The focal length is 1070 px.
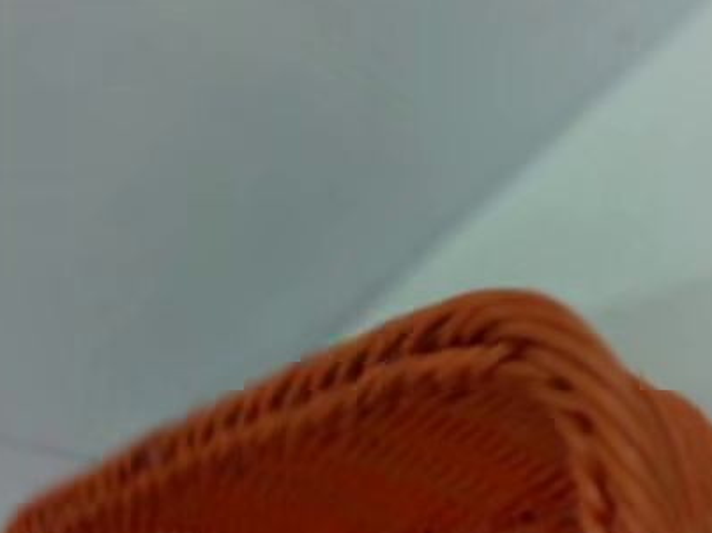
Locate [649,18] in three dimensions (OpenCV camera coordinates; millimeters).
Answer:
(106, -90, 383)

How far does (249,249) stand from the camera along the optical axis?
426mm

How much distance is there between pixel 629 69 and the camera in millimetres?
396

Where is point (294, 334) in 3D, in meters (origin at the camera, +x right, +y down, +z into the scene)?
(-0.027, 0.030, 0.468)

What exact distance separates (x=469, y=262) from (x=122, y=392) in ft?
0.53

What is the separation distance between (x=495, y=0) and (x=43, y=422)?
10.41 inches

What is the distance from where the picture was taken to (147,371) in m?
0.47

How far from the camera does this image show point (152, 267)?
42.1cm

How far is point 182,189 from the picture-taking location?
1.301 ft

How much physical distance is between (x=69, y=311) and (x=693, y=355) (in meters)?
0.24

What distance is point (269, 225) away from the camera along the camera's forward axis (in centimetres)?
41.9

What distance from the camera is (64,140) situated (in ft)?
1.22

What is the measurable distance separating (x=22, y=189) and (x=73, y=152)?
0.02m

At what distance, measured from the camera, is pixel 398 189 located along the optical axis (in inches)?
16.48

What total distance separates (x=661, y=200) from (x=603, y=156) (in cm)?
3.6

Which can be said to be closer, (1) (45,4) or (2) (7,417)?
(1) (45,4)

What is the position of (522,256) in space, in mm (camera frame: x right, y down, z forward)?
(64, -4, 407)

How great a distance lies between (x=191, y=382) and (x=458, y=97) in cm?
17.9

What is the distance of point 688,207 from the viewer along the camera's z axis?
0.35 m
